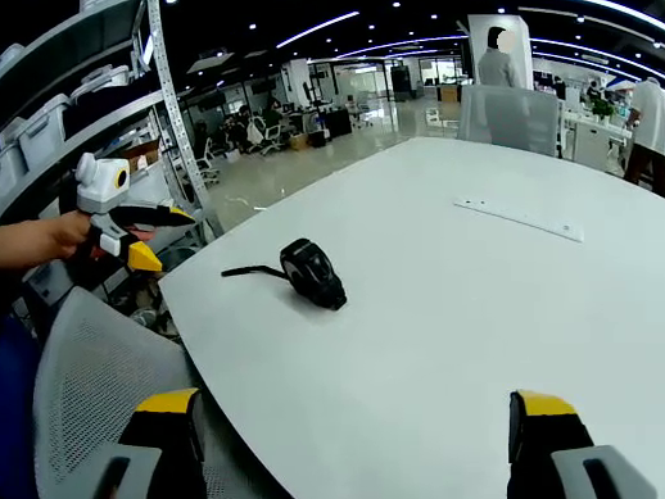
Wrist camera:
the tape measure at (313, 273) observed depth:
36.0 cm.
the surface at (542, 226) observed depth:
42.6 cm.
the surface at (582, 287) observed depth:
28.3 cm.
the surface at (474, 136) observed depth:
101.0 cm.
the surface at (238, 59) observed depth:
527.9 cm.
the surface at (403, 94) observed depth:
574.5 cm.
